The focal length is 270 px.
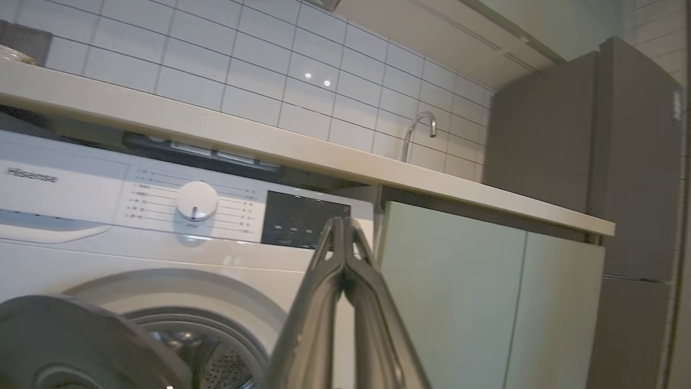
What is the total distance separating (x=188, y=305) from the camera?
1.201 feet

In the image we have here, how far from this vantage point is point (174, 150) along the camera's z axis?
0.39 meters

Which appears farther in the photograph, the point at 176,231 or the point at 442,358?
the point at 442,358

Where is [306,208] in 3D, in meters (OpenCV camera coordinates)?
(-0.062, 0.022, 0.428)

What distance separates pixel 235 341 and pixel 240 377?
0.06 m

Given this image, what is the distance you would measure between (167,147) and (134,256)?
0.15 meters

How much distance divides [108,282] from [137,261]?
41 millimetres

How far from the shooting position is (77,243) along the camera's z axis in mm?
320

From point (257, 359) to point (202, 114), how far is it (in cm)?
36.1

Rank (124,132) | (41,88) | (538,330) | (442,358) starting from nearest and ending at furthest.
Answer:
(41,88) → (124,132) → (442,358) → (538,330)

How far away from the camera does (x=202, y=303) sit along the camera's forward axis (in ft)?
1.22

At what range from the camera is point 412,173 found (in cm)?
47.5

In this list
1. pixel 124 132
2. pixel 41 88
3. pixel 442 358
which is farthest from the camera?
pixel 442 358

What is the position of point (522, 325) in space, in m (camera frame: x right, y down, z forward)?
(0.365, 0.270, 0.559)

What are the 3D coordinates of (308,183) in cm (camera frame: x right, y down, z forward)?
(-6.8, -2.1, 49.7)

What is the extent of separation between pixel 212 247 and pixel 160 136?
0.17 meters

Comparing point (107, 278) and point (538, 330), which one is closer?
point (107, 278)

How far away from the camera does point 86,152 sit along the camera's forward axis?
32.6 centimetres

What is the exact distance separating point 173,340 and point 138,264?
122mm

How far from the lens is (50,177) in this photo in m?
0.31

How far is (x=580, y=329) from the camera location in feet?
2.14

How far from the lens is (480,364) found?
1.695ft
